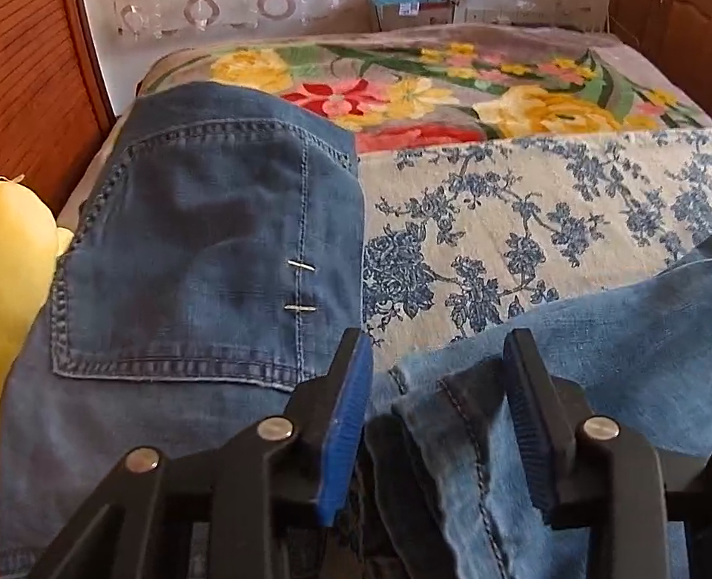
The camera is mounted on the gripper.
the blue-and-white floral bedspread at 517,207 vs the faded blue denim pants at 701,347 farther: blue-and-white floral bedspread
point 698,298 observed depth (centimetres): 16
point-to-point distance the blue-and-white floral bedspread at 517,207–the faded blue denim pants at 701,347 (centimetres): 16
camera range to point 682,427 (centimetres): 13
